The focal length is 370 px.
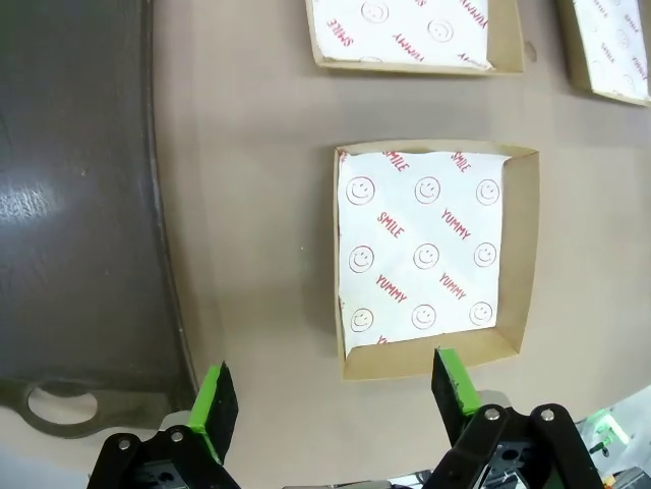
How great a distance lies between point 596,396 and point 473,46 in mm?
368

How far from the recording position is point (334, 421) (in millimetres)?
270

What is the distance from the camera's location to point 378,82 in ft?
0.69

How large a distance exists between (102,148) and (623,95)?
39.9 centimetres

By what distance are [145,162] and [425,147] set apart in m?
0.17

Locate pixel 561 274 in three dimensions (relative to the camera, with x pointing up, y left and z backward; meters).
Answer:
(-0.020, -0.192, -0.256)

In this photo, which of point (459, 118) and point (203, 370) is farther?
point (203, 370)

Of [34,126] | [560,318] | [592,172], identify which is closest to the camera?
[34,126]

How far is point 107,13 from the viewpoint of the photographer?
178 mm

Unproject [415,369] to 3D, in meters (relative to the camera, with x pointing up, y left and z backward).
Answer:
(-0.079, -0.060, -0.231)

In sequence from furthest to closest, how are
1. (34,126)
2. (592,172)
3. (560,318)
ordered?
(560,318) > (592,172) > (34,126)

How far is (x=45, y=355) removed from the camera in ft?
0.77

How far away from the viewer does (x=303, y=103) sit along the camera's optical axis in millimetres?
212

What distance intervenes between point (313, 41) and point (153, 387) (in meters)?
0.26

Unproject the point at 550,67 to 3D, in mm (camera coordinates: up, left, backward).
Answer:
(136, -169, -215)

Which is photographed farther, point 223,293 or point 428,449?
point 428,449

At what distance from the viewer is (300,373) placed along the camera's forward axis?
256mm

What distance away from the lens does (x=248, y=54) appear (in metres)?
0.20

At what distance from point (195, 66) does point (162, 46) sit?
0.03 meters

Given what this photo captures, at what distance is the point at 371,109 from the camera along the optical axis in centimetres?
21.6

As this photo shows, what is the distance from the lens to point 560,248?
0.821 feet

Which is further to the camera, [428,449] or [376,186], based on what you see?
[428,449]

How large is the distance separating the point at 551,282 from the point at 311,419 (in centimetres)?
22.0
